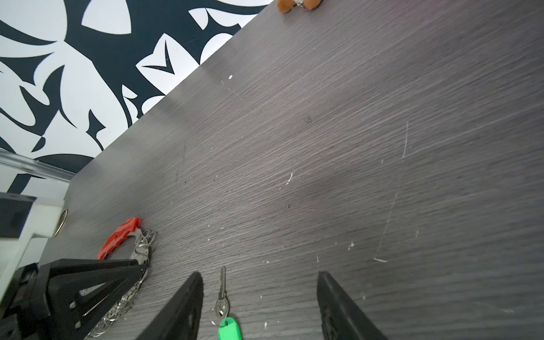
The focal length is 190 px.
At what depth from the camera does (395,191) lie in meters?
0.13

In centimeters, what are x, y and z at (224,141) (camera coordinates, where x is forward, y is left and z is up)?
(26.0, 4.9, 4.0)

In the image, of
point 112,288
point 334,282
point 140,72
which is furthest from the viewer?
point 140,72

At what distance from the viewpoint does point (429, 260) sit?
0.361ft

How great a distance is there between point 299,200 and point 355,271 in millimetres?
63

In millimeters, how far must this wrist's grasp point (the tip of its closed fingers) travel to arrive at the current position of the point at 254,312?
83

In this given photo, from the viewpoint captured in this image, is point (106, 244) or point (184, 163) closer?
point (184, 163)

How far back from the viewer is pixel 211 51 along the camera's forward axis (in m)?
0.41

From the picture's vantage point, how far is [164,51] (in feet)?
1.34

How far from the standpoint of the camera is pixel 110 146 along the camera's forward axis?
1.791 feet

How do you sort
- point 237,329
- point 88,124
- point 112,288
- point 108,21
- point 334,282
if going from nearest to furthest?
point 334,282
point 237,329
point 112,288
point 108,21
point 88,124

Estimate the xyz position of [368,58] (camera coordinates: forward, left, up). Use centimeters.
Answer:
(18.2, -10.4, 10.2)

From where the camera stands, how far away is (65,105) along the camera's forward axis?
0.48 m

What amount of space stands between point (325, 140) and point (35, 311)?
0.29 m

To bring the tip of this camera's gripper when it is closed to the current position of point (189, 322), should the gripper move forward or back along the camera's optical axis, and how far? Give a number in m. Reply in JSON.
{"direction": "back", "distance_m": 0.017}

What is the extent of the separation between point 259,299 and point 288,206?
0.249 ft

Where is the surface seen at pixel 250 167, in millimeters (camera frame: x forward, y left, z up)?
(215, 11, 5)

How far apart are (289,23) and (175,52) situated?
26.5 cm

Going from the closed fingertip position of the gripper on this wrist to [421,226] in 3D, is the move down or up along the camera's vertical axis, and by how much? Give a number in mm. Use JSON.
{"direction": "up", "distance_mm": 19}

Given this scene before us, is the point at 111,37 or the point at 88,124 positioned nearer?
the point at 111,37

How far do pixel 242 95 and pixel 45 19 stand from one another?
40.5cm

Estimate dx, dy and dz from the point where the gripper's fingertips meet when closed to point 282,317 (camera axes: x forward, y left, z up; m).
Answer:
(0.048, -0.018, -0.051)

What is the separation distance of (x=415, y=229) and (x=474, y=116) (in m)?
0.08

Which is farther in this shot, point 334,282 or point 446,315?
point 446,315

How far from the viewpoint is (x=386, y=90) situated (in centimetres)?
16.0

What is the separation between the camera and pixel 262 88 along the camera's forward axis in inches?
10.10

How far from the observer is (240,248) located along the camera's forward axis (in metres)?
0.18
